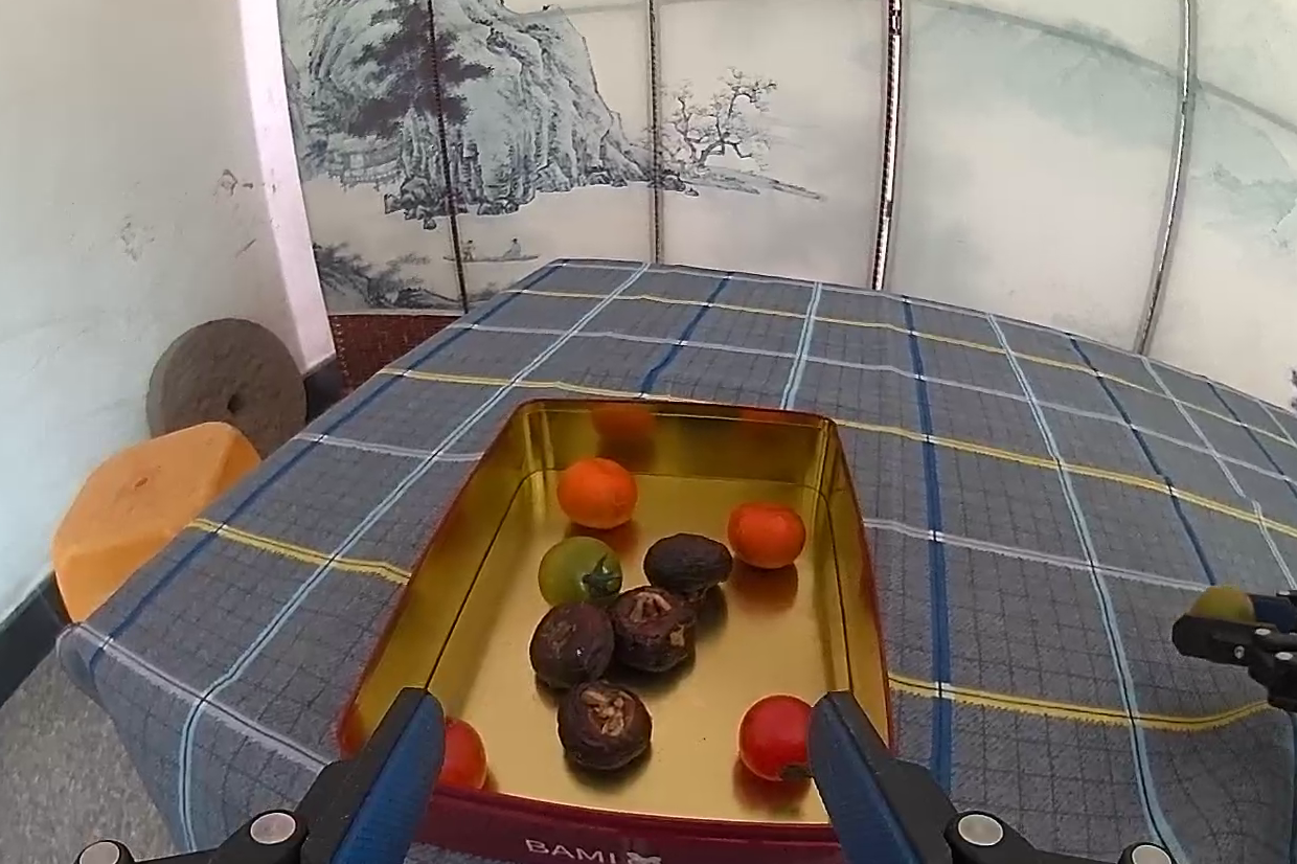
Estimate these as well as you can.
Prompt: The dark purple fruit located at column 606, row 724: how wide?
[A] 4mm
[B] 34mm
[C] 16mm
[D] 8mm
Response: B

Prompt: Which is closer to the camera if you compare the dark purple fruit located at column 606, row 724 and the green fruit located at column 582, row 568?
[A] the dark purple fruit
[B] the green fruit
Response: A

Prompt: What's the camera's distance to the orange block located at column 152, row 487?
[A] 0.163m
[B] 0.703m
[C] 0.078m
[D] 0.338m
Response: B

